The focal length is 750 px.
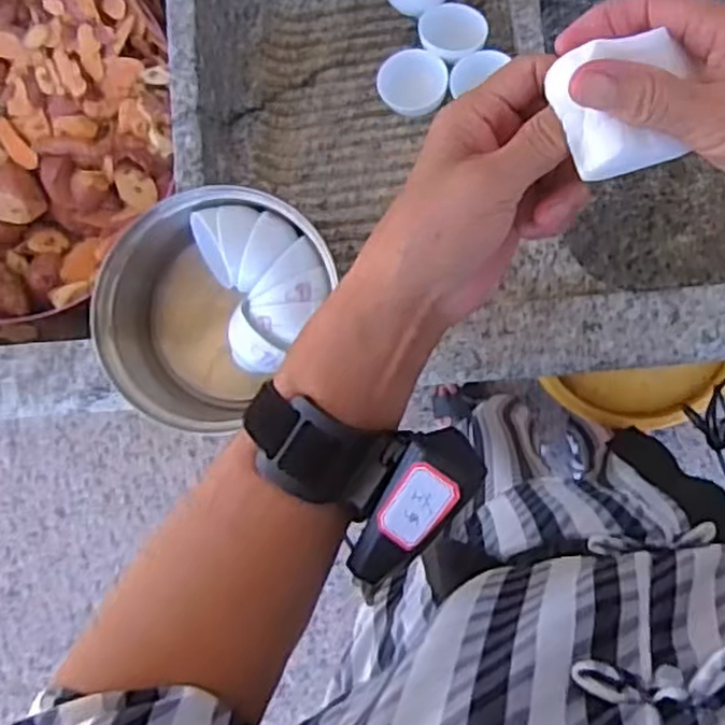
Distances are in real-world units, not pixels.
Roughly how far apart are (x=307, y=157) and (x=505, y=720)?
1.683 ft

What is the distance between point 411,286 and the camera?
317 mm

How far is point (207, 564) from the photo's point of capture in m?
0.333

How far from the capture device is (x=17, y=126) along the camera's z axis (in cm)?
77.4

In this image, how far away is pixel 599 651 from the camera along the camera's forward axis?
0.978 ft

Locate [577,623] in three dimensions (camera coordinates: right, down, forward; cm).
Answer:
(8.6, 9.7, 30.3)

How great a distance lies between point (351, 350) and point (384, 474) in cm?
5.6

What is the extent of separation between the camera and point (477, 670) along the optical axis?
279 mm

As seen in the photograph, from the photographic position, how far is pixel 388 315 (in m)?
0.325

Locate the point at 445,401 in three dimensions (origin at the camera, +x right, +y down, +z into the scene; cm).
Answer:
(15.7, 5.5, 133.5)

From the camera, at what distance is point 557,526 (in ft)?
1.483

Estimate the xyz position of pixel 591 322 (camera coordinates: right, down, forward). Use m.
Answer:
(0.184, -0.035, 0.575)

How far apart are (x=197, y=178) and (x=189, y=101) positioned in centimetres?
6.4

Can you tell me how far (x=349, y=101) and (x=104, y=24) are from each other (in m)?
0.252

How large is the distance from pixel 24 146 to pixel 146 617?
1.947 feet

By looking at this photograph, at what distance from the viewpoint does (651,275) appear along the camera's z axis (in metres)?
0.740

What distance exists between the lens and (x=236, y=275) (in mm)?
554

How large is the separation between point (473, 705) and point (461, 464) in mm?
97
